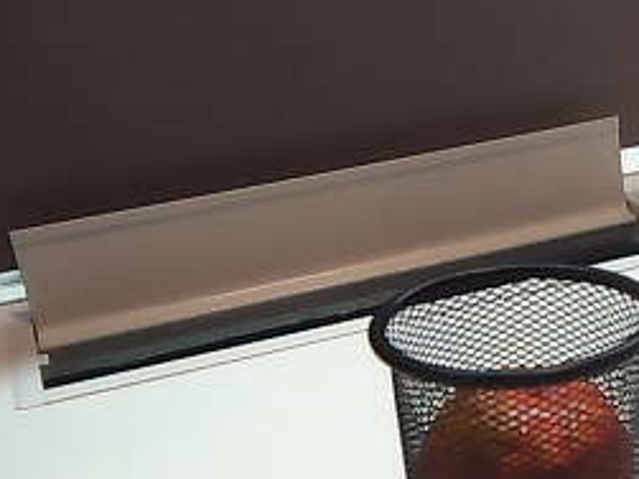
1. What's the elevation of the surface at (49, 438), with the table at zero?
0.0 in.
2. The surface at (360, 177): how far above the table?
1.9 in.
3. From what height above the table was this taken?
9.4 in.
